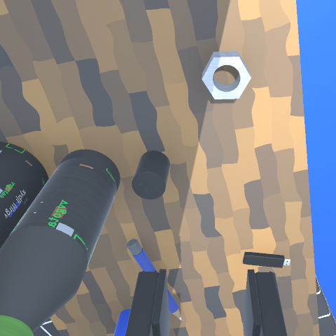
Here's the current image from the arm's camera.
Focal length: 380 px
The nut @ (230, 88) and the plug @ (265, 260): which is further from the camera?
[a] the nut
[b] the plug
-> [b]
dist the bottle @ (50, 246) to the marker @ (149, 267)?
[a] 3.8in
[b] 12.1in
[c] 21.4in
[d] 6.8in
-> [d]
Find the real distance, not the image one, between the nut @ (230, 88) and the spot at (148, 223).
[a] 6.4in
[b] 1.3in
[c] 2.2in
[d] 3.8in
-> [a]
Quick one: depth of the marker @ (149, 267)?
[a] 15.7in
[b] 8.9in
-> [a]
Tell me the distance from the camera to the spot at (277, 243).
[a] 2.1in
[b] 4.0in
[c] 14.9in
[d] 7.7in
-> [c]
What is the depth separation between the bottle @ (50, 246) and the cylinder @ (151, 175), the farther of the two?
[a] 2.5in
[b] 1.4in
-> [a]
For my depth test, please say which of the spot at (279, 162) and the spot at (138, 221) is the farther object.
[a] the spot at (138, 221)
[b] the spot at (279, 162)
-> [a]
